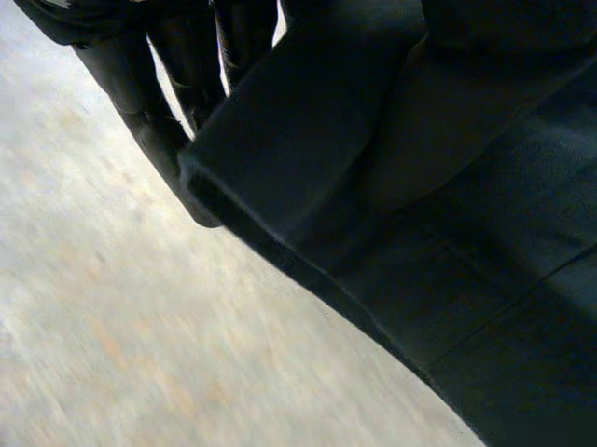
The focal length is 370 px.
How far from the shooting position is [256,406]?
681mm

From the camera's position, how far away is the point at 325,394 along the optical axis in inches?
27.58

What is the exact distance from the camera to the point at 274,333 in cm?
73.1

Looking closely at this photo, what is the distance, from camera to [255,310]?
74.2 cm

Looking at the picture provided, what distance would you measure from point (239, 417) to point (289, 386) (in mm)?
107

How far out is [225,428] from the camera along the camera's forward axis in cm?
66.1

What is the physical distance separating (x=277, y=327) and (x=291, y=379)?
102mm

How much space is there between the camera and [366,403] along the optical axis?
2.282ft

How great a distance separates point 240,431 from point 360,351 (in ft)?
0.88

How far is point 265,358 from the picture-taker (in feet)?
2.34

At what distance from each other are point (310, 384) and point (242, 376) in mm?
132

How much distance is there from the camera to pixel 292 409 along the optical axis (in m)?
0.69

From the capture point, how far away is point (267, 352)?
0.72m

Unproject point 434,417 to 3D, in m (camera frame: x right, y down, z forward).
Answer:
(0.256, 0.364, 0.691)

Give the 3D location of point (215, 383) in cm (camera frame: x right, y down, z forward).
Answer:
(-15.9, 29.6, 68.7)

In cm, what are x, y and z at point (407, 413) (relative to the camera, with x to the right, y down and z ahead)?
(20.4, 35.4, 69.0)
